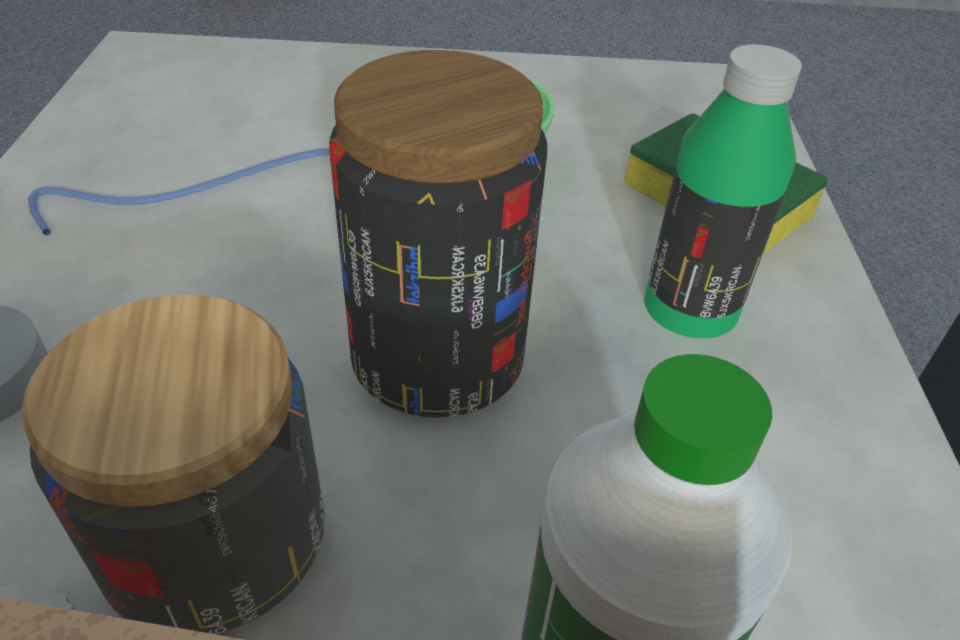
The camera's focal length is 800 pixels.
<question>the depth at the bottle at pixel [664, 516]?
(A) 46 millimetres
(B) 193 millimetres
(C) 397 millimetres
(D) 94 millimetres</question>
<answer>B</answer>
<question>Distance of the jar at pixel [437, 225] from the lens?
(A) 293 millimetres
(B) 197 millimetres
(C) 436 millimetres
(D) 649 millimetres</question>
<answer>A</answer>
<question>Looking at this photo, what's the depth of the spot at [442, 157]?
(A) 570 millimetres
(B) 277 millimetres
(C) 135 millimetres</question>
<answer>B</answer>
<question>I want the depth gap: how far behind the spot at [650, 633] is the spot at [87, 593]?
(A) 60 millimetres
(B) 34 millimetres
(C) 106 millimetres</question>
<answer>C</answer>
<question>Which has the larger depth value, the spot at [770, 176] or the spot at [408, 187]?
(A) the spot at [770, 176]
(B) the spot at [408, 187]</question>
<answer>A</answer>
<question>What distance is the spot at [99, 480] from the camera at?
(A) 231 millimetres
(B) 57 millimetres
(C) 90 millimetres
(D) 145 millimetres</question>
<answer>A</answer>
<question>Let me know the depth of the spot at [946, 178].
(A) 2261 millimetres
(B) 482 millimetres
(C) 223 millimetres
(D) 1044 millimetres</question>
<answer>A</answer>
